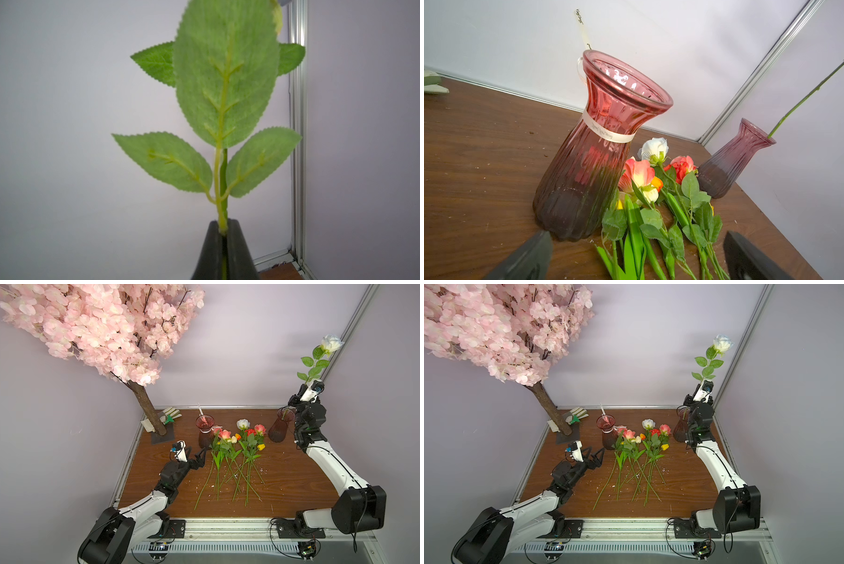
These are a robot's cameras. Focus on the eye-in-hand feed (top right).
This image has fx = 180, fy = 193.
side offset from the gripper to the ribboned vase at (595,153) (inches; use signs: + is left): 1.7
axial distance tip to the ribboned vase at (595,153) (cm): 9.8
